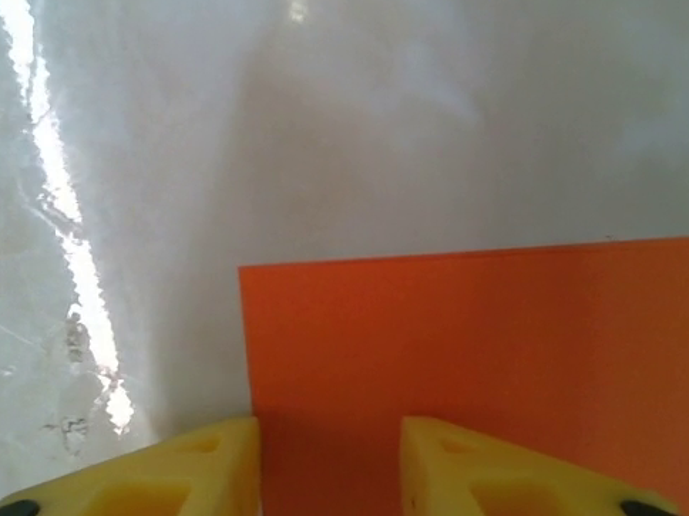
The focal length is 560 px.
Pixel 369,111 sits 3.2 inches from the camera.
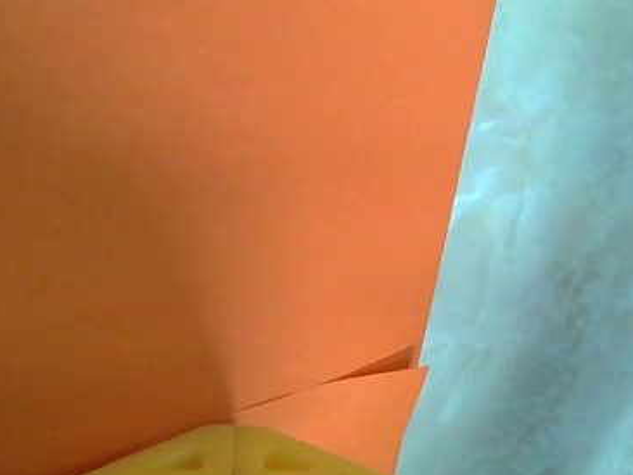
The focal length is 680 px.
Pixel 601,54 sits 5.8 inches from the camera.
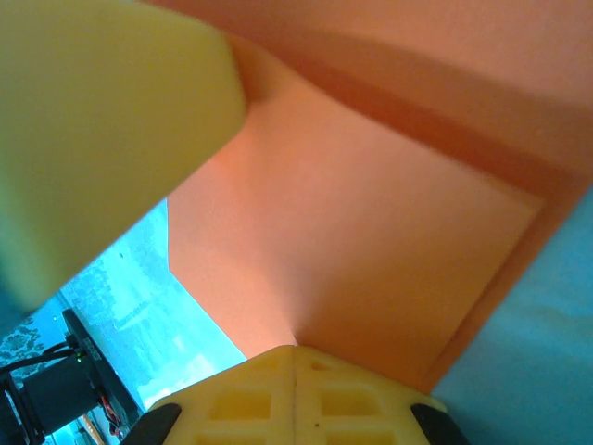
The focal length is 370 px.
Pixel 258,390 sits 2.7 inches from the camera.
